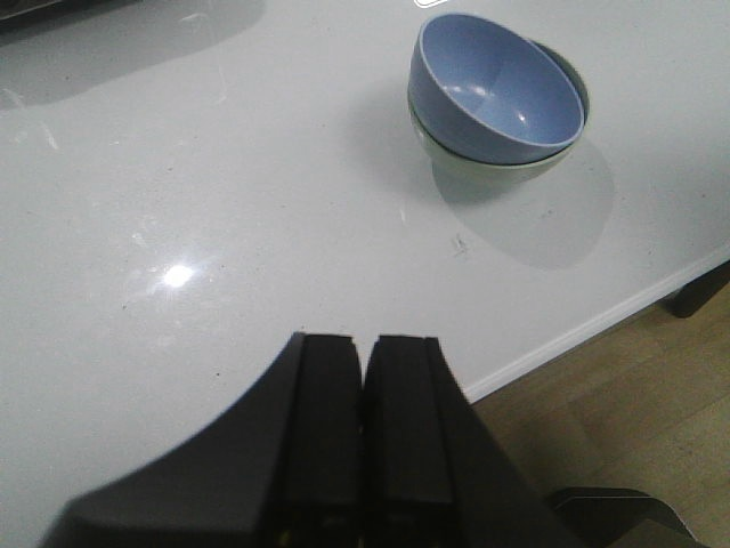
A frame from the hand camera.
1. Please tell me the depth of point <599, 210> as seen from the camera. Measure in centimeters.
42.9
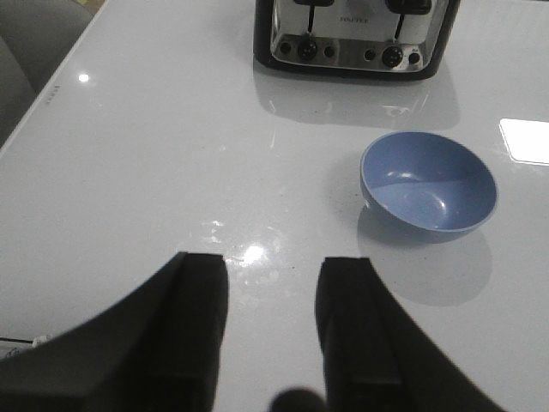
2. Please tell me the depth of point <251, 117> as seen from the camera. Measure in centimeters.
55.6
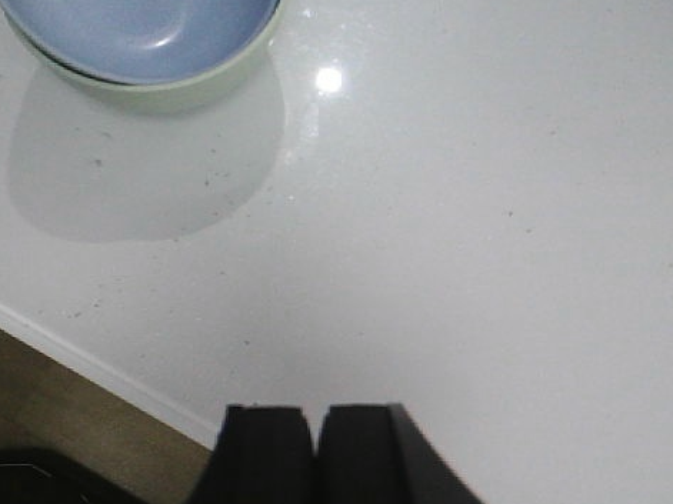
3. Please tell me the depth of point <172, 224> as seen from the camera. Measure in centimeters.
34.6
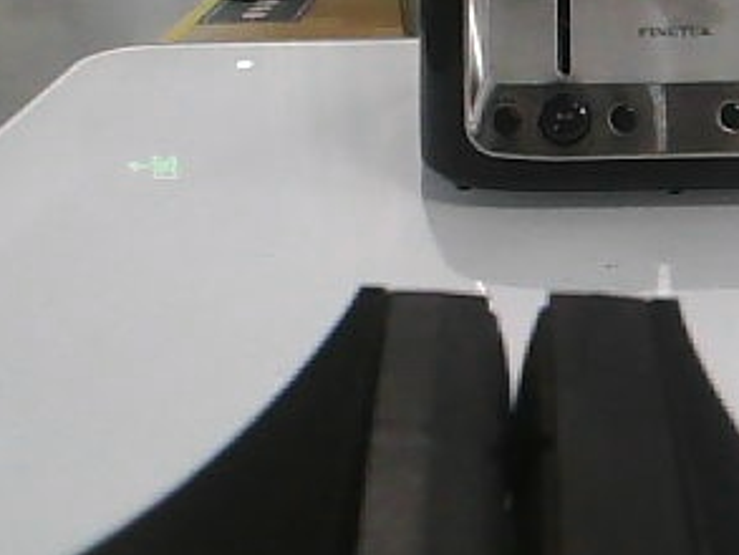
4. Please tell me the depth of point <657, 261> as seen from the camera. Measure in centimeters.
57.2
